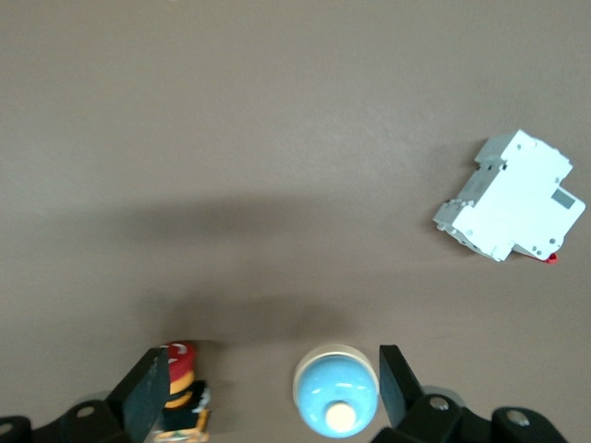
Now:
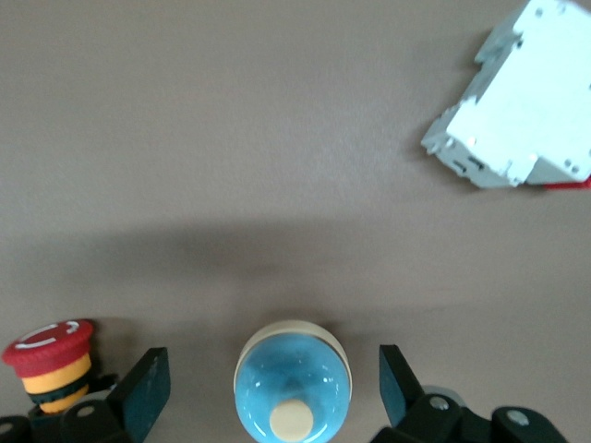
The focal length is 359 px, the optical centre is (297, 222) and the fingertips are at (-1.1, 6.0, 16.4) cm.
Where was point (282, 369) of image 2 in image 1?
[331, 380]
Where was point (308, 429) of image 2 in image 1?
[352, 422]
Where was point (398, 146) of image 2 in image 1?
[415, 221]
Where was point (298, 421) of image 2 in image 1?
[345, 416]
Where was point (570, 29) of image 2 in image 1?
[539, 159]
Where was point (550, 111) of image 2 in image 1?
[524, 213]
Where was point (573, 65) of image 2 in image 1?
[541, 182]
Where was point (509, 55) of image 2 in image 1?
[497, 174]
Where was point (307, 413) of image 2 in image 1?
[351, 410]
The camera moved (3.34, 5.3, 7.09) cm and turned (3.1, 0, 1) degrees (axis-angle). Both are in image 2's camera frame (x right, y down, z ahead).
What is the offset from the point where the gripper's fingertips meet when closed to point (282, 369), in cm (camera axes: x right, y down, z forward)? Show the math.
In image 1: (331, 380)
Lens distortion: small
With the camera's turn undone = (331, 380) rotated by (-3.1, 0, -1) degrees = (335, 403)
Shift in x = 335 - 282 = 53 px
Pixels from centre = 335 - 297 = 38 px
Depth = (focal length · move right - pixels from centre · move ahead) / shift = (359 · 3.34 - 38 · 7.09) / 53 = (1199.06 - 269.42) / 53 = 929.64 / 53 = 17.5 cm
Right of the camera = (x - centre x) · depth / focal length = (282 - 297) · 17.5 / 359 = -0.7 cm
Down from the camera = (y - centre y) · depth / focal length = (369 - 222) · 17.5 / 359 = 7.2 cm
From the fingertips = (right, down, depth) - fingertips = (-0.7, 7.2, 17.5) - (-1.1, 6.0, 16.4) = (0.4, 1.2, 1.1) cm
Between the fingers? maybe
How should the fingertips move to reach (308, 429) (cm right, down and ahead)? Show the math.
In image 1: (352, 422)
Lens distortion: small
With the camera's turn undone = (352, 422) rotated by (-3.1, 0, -1) degrees = (358, 447)
Shift in x = 358 - 308 = 50 px
Pixels from centre = 358 - 297 = 61 px
Depth = (focal length · move right - pixels from centre · move ahead) / shift = (359 · 3.34 - 61 · 7.09) / 50 = (1199.06 - 432.49) / 50 = 766.57 / 50 = 15.3 cm
Right of the camera = (x - centre x) · depth / focal length = (308 - 297) · 15.3 / 359 = 0.5 cm
Down from the camera = (y - centre y) · depth / focal length = (429 - 222) · 15.3 / 359 = 8.8 cm
From the fingertips = (right, down, depth) - fingertips = (0.5, 8.8, 15.3) - (-1.1, 6.0, 16.4) = (1.6, 2.8, -1.1) cm
Between the fingers? no
